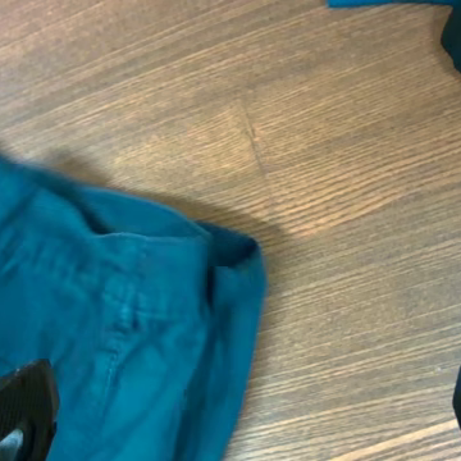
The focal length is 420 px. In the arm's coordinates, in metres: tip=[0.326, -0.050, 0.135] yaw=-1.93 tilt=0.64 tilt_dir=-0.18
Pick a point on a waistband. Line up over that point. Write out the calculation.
Waistband: pixel (105, 241)
Going straight down, the gripper lands at: (299, 340)
Error right in the image: about -0.119 m
Error up in the image: about 0.057 m
Image right, in the arm's axes = (cos(yaw), sin(yaw)) = (cos(-1.93), sin(-1.93)) = (-0.352, -0.936)
Image up, in the arm's axes = (-sin(yaw), cos(yaw)) = (0.936, -0.352)
Move = error right * image right + error up * image up = -0.119 * (-0.352, -0.936) + 0.057 * (0.936, -0.352) = (0.095, 0.091) m
New position = tip + move = (0.326, -0.050) + (0.095, 0.091) = (0.421, 0.041) m
Length of the move = sqrt(0.095^2 + 0.091^2) = 0.132 m
Lined up before the move (within 0.02 m)? 0.132 >= 0.02, so no
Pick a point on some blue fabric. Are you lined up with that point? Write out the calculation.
Blue fabric: pixel (28, 266)
Going straight down, the gripper lands at: (299, 340)
Error right in the image: about -0.174 m
Error up in the image: about 0.042 m
Image right, in the arm's axes = (cos(yaw), sin(yaw)) = (cos(-1.93), sin(-1.93)) = (-0.352, -0.936)
Image up, in the arm's axes = (-sin(yaw), cos(yaw)) = (0.936, -0.352)
Move = error right * image right + error up * image up = -0.174 * (-0.352, -0.936) + 0.042 * (0.936, -0.352) = (0.101, 0.148) m
New position = tip + move = (0.326, -0.050) + (0.101, 0.148) = (0.427, 0.098) m
Length of the move = sqrt(0.101^2 + 0.148^2) = 0.179 m
Lined up (within 0.02 m)? 0.179 >= 0.02, so no
